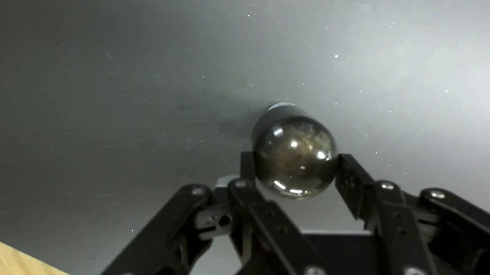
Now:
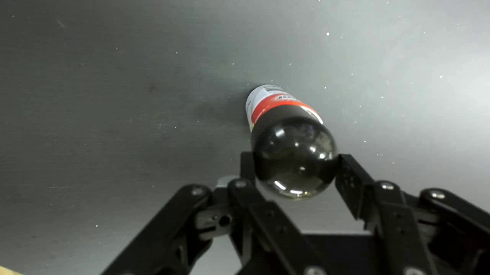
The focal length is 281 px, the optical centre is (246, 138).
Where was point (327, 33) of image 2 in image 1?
[336, 56]
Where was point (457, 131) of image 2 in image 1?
[467, 142]
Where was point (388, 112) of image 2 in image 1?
[397, 125]
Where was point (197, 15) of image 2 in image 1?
[220, 44]
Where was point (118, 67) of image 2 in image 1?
[154, 90]
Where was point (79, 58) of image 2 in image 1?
[122, 84]
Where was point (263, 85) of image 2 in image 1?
[278, 103]
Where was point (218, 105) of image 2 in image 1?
[239, 122]
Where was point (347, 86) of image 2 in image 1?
[356, 101]
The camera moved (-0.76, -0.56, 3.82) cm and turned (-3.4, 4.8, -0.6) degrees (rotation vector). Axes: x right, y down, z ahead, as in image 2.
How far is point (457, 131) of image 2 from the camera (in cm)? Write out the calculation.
Match in image 1: (467, 142)
Lens distortion: small
Corrected for the turn = (467, 142) rotated by (3.4, -4.8, 0.6) degrees = (431, 128)
Parallax in x = 431 - 457 = -26 px
Pixels from centre = 431 - 246 = 185 px
Depth = (focal length × move right - pixels from centre × move ahead) / parallax = (281 × (-0.76) - 185 × 3.82) / (-26) = (-213.56 - 706.7) / (-26) = -920.26 / (-26) = 35.4 cm
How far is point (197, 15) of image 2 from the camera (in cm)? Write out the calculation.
Match in image 1: (220, 44)
Lens distortion: small
Corrected for the turn = (220, 44) rotated by (3.4, -4.8, 0.6) degrees = (196, 23)
Parallax in y = 23 - 15 = 8 px, too small to triangulate
Depth ≈ 31.1 cm
